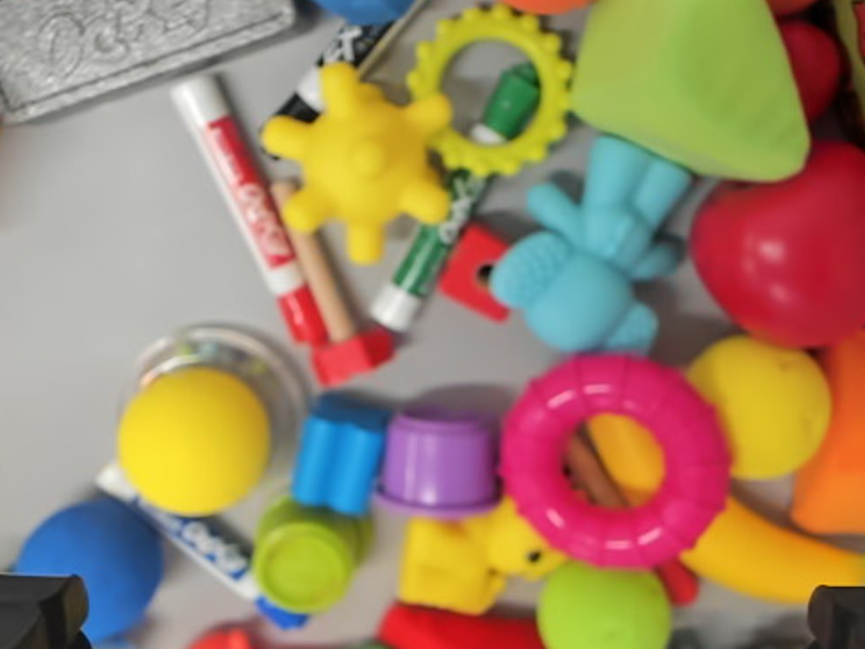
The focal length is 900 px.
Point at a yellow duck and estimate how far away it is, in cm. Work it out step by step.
Location: (473, 557)
Edges: (400, 577), (546, 544)
Size in pixels = √((546 - 400)² + (577 - 544)²) = 150 px
Physical size ≈ 7.0 cm
Depth = focal length · physical size / size in pixels = 900 · 7.0 / 150 = 42.0 cm
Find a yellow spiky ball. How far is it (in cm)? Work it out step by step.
Location: (357, 154)
Edges: (261, 134), (446, 195)
Size in pixels = √((446 - 261)² + (195 - 134)²) = 195 px
Physical size ≈ 7.7 cm
Depth = focal length · physical size / size in pixels = 900 · 7.7 / 195 = 35.5 cm
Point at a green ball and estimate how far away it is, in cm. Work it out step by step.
Location: (603, 623)
Edges: (538, 616), (669, 633)
Size in pixels = √((669 - 538)² + (633 - 616)²) = 132 px
Physical size ≈ 5.9 cm
Depth = focal length · physical size / size in pixels = 900 · 5.9 / 132 = 40.2 cm
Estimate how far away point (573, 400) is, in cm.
36.7
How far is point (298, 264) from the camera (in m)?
0.40
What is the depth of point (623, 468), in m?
0.40
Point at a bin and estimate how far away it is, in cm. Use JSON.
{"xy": [36, 291], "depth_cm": 41.3}
